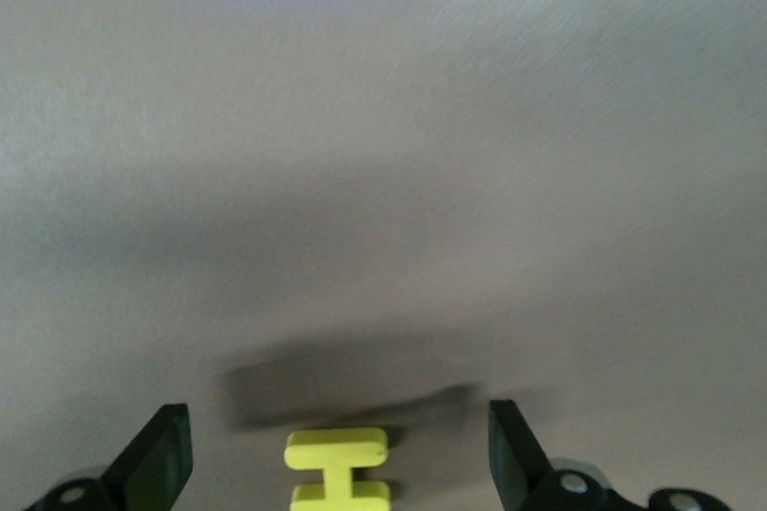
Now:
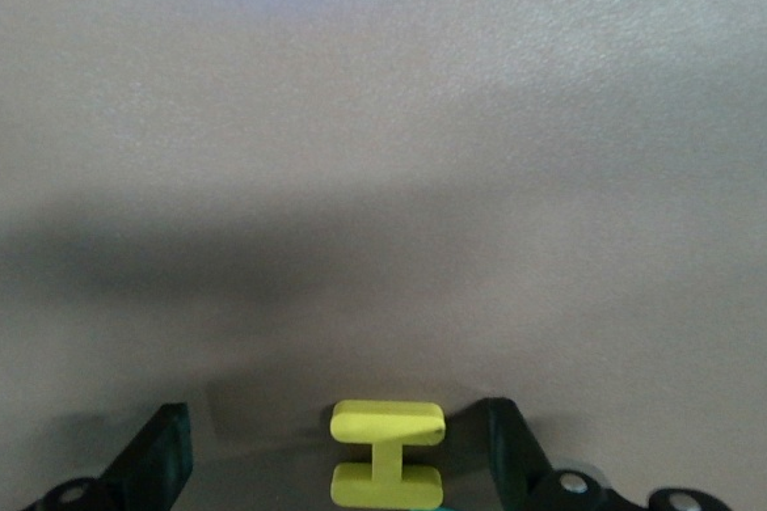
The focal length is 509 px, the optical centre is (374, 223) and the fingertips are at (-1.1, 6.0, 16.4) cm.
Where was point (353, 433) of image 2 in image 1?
[305, 461]
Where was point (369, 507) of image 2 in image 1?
out of view
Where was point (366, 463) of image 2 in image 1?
[320, 484]
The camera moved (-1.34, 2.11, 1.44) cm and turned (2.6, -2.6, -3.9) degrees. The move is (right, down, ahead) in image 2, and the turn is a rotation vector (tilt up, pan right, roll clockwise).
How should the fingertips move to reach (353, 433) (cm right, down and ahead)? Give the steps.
In image 1: (305, 461)
Lens distortion: small
Corrected for the turn = (305, 461) rotated by (-2.6, 2.6, 3.9) degrees = (310, 484)
Disparity in y = 484 − 433 = 51 px
Pixels from centre = 484 − 223 = 261 px
Depth = (focal length × move down − pixels from centre × move ahead) ÷ disparity = (509 × 2.11 − 261 × 1.44) ÷ 51 = (1073.99 − 375.84) ÷ 51 = 698.15 ÷ 51 = 13.7 cm
Right of the camera = (x − centre x) × depth ÷ focal length = (353 − 374) × 13.7 ÷ 509 = -0.6 cm
Down from the camera = (y − centre y) × depth ÷ focal length = (433 − 223) × 13.7 ÷ 509 = 5.7 cm
From the fingertips = (right, down, depth) − fingertips = (-0.6, 5.7, 13.7) − (-1.1, 6.0, 16.4) = (0.5, -0.3, -2.7) cm
Between the fingers? maybe
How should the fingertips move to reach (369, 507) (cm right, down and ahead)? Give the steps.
In image 1: out of view, so can't triangulate
Estimated depth ≈ 15.1 cm
Right of the camera = (x − centre x) × depth ÷ focal length = (369 − 374) × 15.1 ÷ 509 = -0.1 cm
Down from the camera = (y − centre y) × depth ÷ focal length = (507 − 223) × 15.1 ÷ 509 = 8.4 cm
From the fingertips = (right, down, depth) − fingertips = (-0.1, 8.4, 15.1) − (-1.1, 6.0, 16.4) = (1.0, 2.4, -1.3) cm
Between the fingers? no
